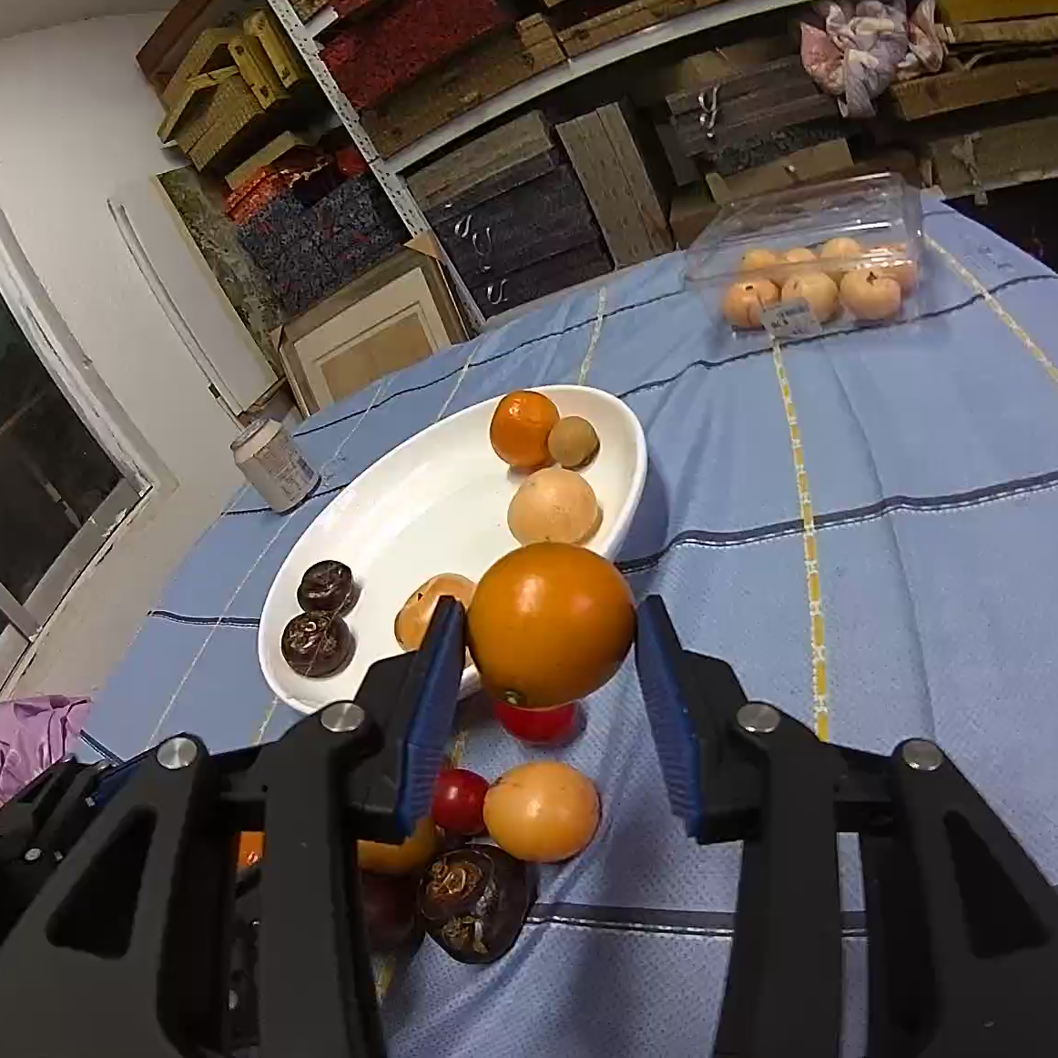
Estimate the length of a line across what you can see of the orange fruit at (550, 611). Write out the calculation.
Physical span ≈ 3.7 cm
Edges: (550, 543), (550, 706)
Span in pixels = 706 − 543 = 163 px
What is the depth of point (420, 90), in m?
1.074
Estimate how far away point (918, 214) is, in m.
0.272
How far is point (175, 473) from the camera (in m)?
1.302
